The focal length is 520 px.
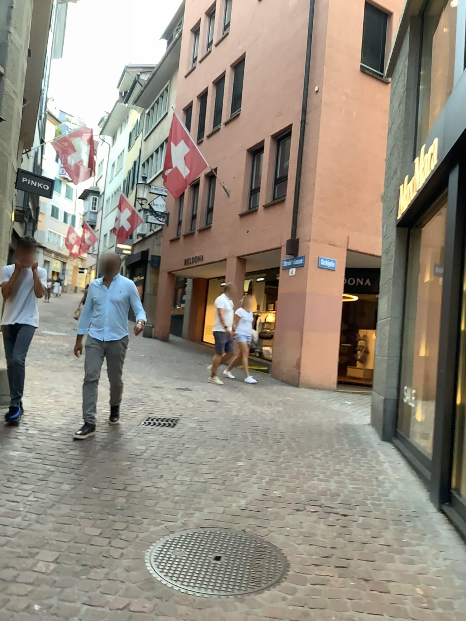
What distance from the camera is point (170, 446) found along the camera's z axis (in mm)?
4676

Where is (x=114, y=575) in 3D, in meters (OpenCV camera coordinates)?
(-0.55, 1.27, 2.43)

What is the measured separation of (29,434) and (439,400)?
3.42 metres

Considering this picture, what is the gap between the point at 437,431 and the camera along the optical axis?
3.53m

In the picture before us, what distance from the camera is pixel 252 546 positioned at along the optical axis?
9.25ft

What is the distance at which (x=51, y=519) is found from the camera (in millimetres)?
2977

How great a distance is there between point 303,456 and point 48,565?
8.95 ft

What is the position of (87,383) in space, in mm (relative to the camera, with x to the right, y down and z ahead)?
(-1320, 726, 4723)

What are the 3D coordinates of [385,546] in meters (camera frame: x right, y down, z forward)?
(0.86, 1.36, 2.91)

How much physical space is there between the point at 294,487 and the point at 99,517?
4.79 ft

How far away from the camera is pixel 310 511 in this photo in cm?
336

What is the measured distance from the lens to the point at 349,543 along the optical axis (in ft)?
9.59

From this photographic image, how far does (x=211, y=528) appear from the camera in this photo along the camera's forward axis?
300 centimetres

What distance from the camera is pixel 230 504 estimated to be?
3402mm

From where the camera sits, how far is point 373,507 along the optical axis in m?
3.50
